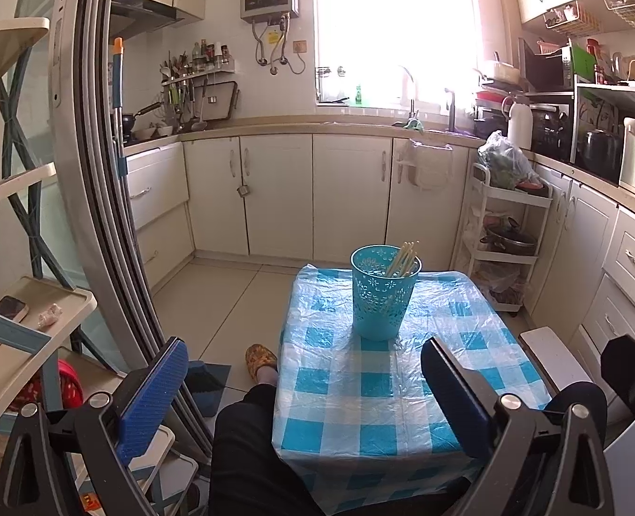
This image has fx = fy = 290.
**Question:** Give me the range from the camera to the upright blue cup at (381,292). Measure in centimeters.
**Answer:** ~48.8 centimeters

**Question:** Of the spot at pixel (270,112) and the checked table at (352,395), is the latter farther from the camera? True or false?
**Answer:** false

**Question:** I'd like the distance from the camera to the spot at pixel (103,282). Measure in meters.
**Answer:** ~0.350 meters

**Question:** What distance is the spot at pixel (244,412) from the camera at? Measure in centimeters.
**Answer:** ~42.8 centimeters

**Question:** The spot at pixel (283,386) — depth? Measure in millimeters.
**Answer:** ~447 millimeters

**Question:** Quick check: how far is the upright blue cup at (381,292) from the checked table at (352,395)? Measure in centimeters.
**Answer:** ~18.1 centimeters

